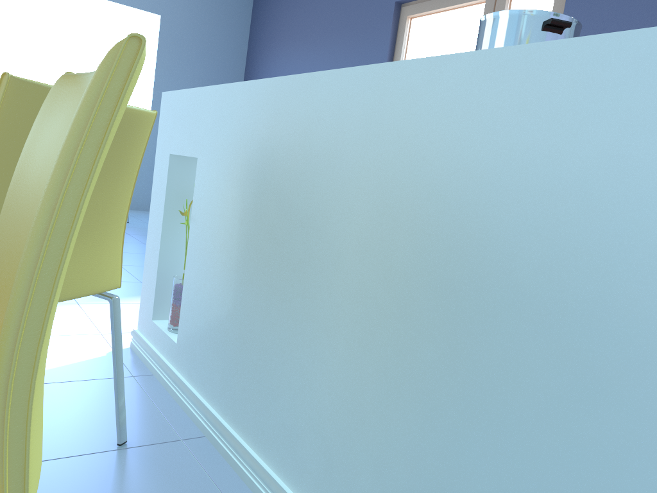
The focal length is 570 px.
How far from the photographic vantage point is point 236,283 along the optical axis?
1.23 metres

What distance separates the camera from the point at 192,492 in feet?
3.52

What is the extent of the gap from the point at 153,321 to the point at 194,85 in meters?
4.83

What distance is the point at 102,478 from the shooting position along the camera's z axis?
1.07 meters

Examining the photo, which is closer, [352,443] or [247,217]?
[352,443]

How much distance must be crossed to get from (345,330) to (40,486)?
0.63 m

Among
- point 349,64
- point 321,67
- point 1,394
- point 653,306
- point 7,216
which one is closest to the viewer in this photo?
point 1,394

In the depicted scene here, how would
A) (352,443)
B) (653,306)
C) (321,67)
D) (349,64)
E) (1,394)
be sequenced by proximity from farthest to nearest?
1. (321,67)
2. (349,64)
3. (352,443)
4. (653,306)
5. (1,394)

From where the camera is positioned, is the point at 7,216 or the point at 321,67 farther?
the point at 321,67

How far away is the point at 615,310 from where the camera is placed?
0.55 meters

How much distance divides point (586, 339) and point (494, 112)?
0.28 meters

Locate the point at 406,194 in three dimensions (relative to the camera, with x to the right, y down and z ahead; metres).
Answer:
(0.11, -0.07, 0.80)

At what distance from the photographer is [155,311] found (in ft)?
5.53

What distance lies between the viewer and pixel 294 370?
1.02 meters

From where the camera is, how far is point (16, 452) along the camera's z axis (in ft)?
1.33

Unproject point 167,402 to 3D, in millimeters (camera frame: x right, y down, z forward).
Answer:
(-409, 396, 1442)

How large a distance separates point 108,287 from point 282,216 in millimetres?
380

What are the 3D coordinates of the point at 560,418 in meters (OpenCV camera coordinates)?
(0.24, 0.18, 0.59)

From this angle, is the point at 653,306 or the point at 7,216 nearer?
the point at 653,306

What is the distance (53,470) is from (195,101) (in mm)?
916

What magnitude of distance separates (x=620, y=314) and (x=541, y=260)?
10 centimetres

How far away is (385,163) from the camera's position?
84cm

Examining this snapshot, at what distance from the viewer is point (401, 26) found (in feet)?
13.9
